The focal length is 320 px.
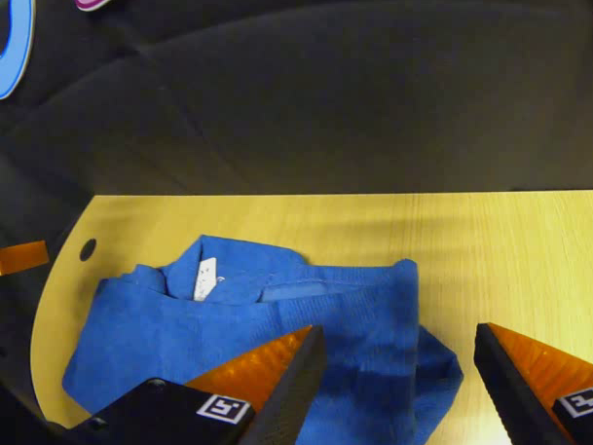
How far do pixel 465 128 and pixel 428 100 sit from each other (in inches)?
1.78

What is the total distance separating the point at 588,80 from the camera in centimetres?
12.4

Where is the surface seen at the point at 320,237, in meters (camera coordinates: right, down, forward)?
(0.026, 0.018, 0.332)

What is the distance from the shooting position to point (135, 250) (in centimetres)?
44.7

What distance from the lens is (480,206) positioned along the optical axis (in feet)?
0.911

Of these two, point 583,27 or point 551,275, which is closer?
point 583,27

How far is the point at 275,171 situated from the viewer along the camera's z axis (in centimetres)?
34.8

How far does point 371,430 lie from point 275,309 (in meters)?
0.147

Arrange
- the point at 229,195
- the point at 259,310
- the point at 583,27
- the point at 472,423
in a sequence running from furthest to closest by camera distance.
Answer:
the point at 229,195, the point at 259,310, the point at 472,423, the point at 583,27

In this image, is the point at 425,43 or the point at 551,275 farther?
the point at 551,275

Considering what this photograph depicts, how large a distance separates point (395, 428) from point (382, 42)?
0.300 metres

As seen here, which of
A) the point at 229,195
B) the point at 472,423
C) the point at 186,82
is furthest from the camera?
the point at 229,195

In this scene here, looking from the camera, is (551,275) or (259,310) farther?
(259,310)

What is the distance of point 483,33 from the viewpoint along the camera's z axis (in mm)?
133

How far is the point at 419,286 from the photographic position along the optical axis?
25.1cm

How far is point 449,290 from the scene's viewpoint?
23.7 cm

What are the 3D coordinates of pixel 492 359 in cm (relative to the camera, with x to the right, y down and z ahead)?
(7.2, 6.6, 9.6)

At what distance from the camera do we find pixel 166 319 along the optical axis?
1.057ft

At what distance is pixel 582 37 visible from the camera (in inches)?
3.86

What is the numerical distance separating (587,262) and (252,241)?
356 mm

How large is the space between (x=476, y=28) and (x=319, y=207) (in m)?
0.266

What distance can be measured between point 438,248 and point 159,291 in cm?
32.9

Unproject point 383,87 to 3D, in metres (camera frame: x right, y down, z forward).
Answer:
(0.058, -0.113, 0.202)
